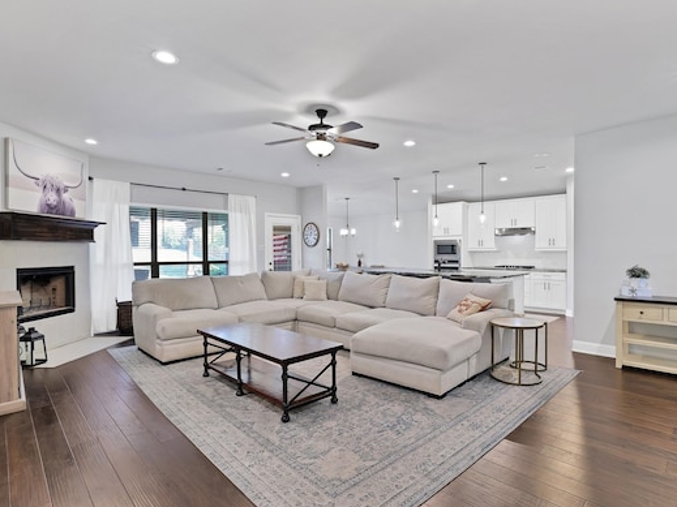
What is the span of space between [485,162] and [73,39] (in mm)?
5041

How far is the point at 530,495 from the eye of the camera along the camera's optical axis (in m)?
1.89

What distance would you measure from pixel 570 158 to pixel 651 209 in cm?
165

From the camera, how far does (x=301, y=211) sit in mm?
8292

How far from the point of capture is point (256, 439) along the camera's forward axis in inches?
101

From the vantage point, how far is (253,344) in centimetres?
330

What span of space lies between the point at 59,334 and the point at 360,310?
4.02 m

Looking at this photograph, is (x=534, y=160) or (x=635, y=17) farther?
(x=534, y=160)

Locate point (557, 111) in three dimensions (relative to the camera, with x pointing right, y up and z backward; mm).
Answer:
(2161, 1394, -3647)

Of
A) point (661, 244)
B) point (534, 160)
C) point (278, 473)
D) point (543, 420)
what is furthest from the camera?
point (534, 160)

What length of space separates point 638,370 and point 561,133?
8.99 ft

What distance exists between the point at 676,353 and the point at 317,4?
4.74 m

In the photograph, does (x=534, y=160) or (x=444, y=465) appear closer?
(x=444, y=465)

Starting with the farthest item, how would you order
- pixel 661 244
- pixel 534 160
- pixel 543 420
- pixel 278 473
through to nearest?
1. pixel 534 160
2. pixel 661 244
3. pixel 543 420
4. pixel 278 473

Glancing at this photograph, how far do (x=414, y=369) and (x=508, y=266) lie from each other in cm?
621

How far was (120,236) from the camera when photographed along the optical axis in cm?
599

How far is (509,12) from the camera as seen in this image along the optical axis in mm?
2166

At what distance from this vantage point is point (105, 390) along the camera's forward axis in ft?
11.7

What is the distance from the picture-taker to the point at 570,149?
16.1 feet

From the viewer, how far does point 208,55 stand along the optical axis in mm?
2749

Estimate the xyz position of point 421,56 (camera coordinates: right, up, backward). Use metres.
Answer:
(0.60, 1.39, -2.69)

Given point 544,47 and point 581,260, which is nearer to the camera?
point 544,47

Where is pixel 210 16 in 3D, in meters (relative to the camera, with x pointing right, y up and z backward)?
(-0.74, 1.39, -2.30)
